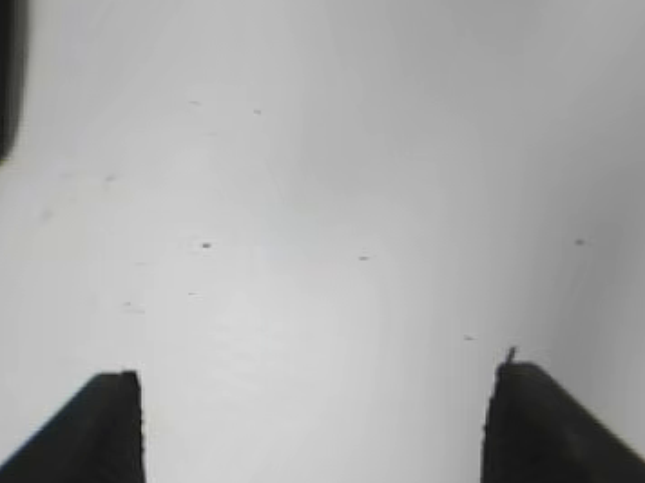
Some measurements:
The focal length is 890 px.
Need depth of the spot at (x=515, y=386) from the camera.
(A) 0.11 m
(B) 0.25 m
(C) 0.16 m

(A) 0.11 m

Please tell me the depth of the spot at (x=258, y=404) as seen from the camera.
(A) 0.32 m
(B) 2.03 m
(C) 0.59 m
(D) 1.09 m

(A) 0.32 m

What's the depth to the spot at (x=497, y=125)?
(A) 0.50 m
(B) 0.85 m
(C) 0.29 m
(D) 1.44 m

(C) 0.29 m

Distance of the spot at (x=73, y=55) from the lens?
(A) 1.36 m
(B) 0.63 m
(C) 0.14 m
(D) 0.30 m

(D) 0.30 m

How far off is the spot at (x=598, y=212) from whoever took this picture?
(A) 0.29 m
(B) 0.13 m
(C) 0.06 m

(A) 0.29 m

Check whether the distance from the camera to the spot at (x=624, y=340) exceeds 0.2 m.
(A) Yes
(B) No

(A) Yes

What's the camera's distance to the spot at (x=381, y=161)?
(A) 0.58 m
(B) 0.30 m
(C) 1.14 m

(B) 0.30 m

